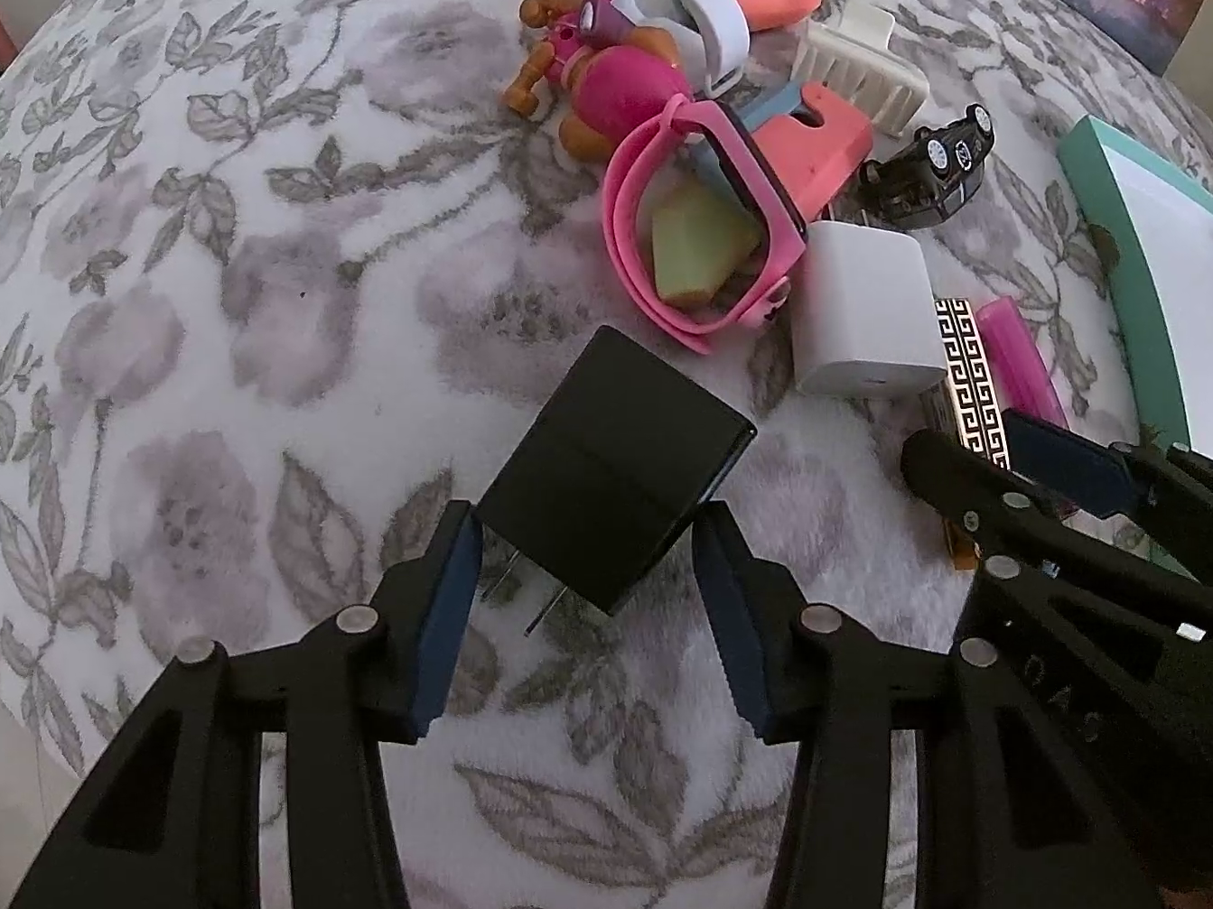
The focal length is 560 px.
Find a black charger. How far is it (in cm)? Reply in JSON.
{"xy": [617, 467], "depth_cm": 11.0}
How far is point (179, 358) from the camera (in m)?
0.143
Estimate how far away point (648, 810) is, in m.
0.107
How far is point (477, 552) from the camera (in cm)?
11.4
